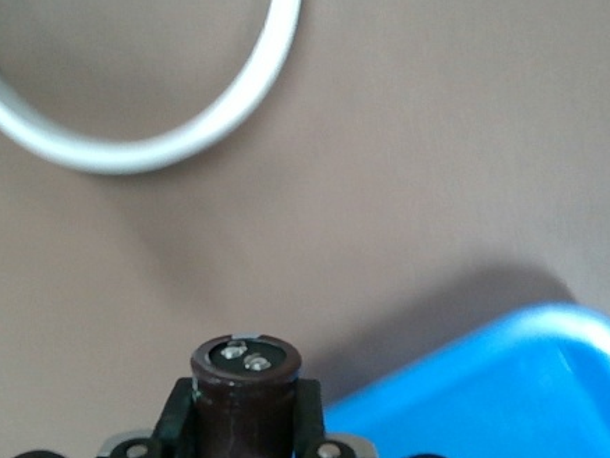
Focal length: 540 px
Camera-to-pixel column 518, row 80 range (cm)?
Answer: 23.0
Which object lies further away from the lens, the capacitor near column 244, row 429 or pixel column 180, row 121?
Answer: pixel column 180, row 121
How far off is pixel column 518, row 80 from the capacitor near column 244, row 429 (cm)?
Answer: 18.1
pixel column 300, row 105 further than 40 cm from cam
Answer: No
How far is pixel column 393, row 273 from pixel column 507, row 437 (cm)?
Answer: 9.8
